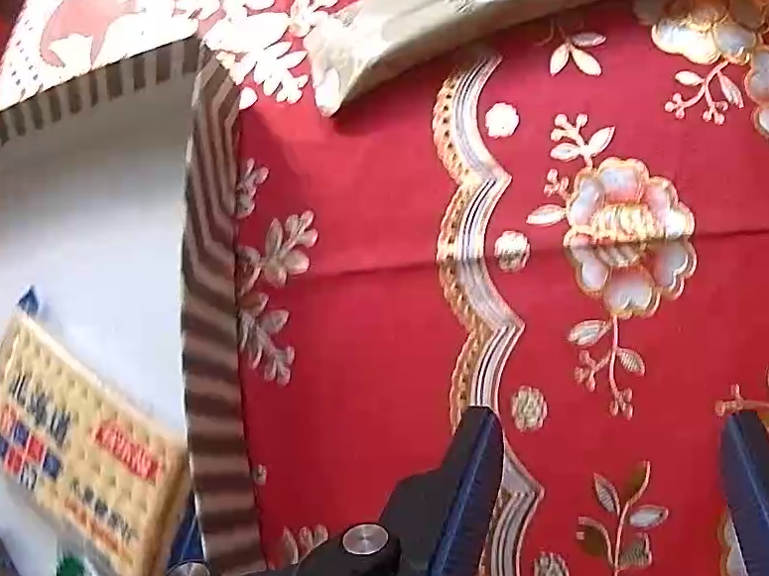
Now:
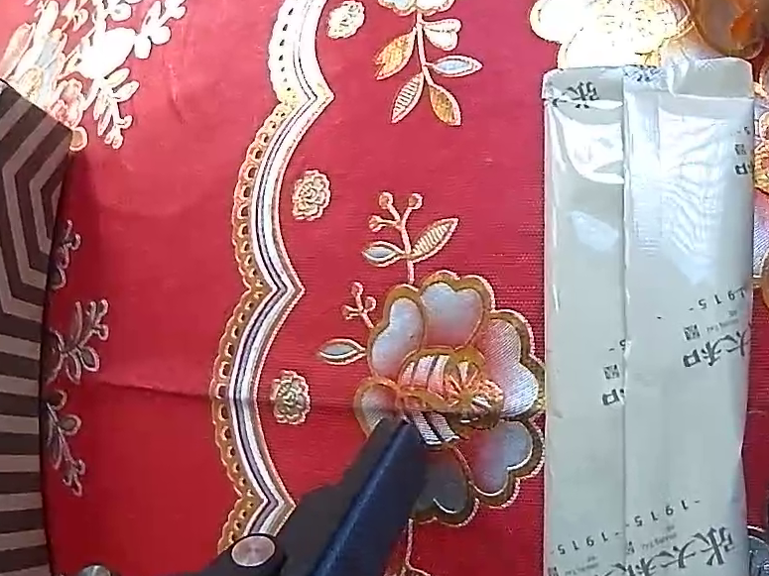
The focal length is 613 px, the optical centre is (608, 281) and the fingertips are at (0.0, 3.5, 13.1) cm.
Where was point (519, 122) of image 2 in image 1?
[640, 70]
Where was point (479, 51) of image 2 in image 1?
[600, 29]
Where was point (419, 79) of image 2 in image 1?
[564, 47]
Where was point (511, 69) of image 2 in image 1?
[625, 40]
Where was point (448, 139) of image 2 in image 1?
[594, 82]
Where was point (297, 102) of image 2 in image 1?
[473, 62]
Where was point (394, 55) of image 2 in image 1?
[541, 32]
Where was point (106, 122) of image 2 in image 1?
[274, 84]
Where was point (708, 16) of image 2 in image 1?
[736, 7]
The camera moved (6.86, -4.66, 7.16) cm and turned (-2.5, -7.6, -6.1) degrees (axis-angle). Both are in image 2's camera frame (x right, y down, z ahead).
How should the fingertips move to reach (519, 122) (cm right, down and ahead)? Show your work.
Match in image 1: (640, 70)
Lens distortion: small
With the camera's turn undone = (640, 70) rotated by (2.5, 7.6, 6.1) degrees = (748, 45)
Disparity in x = 748 - 519 = 229 px
Pixels from centre = 748 - 608 = 140 px
Depth = (focal length * move right - pixels from centre * move ahead) / disparity = (613 * 6.86 - 140 * 7.16) / 229 = (4205.18 - 1002.4) / 229 = 3202.78 / 229 = 14.0 cm
Right of the camera: about -2.1 cm
Down from the camera: about -3.8 cm
From the fingertips = (right, down, depth) - fingertips = (-2.1, -3.8, 14.0) - (0.0, 3.5, 13.1) = (-2.1, -7.3, 0.9) cm
Is that point where the fingertips would close? no
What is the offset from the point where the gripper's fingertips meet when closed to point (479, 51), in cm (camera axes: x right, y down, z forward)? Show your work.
Match in image 1: (600, 29)
Lens distortion: noticeable, but triangulation still works here
With the camera's turn undone = (600, 29) rotated by (2.5, 7.6, 6.1) degrees = (711, -1)
Disparity in x = 711 - 479 = 232 px
Pixels from centre = 711 - 608 = 103 px
Depth = (focal length * move right - pixels from centre * move ahead) / disparity = (613 * 6.86 - 103 * 7.16) / 232 = (4205.18 - 737.48) / 232 = 3467.7 / 232 = 14.9 cm
Right of the camera: about -3.4 cm
Down from the camera: about -6.0 cm
From the fingertips = (right, down, depth) - fingertips = (-3.4, -6.0, 14.9) - (0.0, 3.5, 13.1) = (-3.4, -9.5, 1.8) cm
Is that point where the fingertips would close? no
